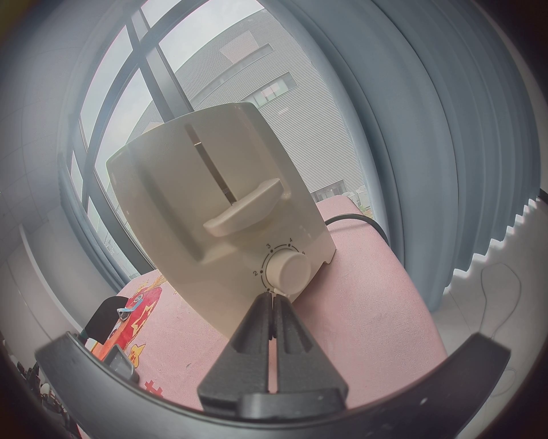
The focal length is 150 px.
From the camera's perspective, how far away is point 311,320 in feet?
0.304

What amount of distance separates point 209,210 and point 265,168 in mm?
48

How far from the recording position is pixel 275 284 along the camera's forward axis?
88mm

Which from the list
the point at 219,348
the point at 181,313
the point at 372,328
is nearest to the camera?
the point at 372,328

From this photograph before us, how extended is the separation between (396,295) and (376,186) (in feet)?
1.225

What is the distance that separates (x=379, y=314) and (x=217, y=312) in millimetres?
101

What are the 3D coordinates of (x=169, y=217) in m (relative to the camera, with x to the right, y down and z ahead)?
(-0.054, -0.001, 0.068)

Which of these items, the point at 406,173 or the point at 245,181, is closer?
the point at 245,181

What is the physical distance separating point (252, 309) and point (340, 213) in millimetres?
185

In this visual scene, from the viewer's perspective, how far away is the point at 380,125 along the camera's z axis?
0.273 m

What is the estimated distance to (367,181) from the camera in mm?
370

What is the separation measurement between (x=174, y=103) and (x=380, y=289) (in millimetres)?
857

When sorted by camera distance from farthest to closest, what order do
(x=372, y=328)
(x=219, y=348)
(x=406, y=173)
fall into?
(x=406, y=173), (x=219, y=348), (x=372, y=328)

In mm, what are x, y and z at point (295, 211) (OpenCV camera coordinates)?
(17, -6, 110)

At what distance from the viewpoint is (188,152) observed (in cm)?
7.4

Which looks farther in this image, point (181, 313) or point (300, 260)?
point (181, 313)

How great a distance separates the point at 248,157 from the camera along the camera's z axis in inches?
3.75

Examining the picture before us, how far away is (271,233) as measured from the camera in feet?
0.319

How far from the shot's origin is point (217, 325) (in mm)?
79

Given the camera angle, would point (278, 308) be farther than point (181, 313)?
No

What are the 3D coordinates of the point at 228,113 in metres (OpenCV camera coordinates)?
(-0.031, -0.074, 0.087)

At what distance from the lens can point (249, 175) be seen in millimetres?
95

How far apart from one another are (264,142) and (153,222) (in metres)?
0.087
